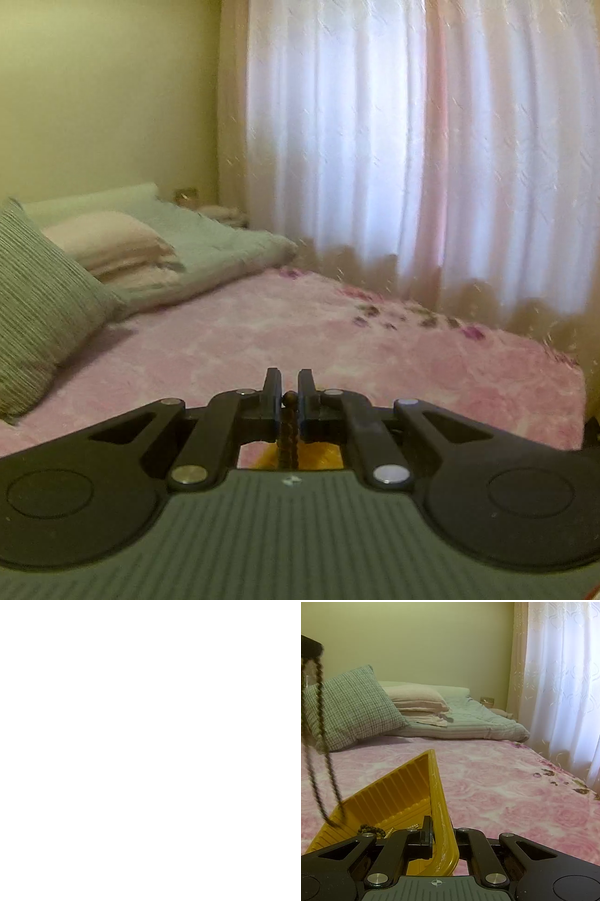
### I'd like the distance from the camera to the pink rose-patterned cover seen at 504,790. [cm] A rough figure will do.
Around 53cm.

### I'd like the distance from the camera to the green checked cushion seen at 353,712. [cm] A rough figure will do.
Around 71cm.

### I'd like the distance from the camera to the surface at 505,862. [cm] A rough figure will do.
Around 7cm.

